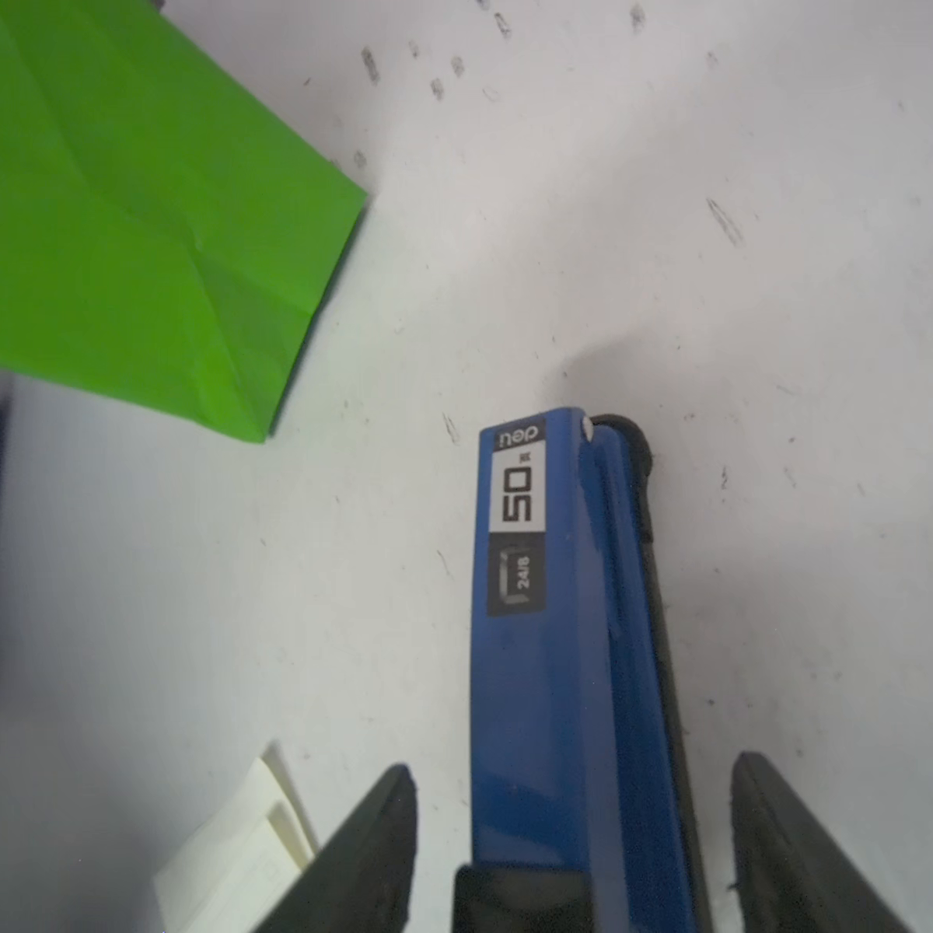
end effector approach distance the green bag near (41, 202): 8.1 cm
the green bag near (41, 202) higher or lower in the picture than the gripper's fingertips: higher
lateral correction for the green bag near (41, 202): left 12.8 cm
